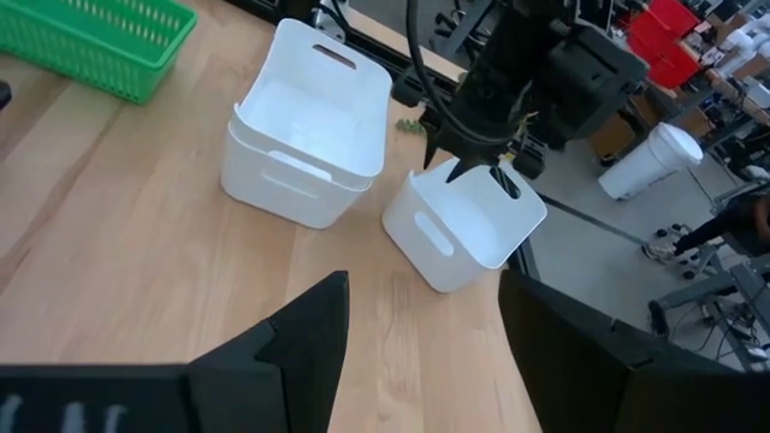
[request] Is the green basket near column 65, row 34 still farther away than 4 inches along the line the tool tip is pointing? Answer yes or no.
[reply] Yes
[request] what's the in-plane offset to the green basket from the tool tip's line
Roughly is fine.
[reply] Move 11 inches to the left and 3 inches up to align with the green basket.
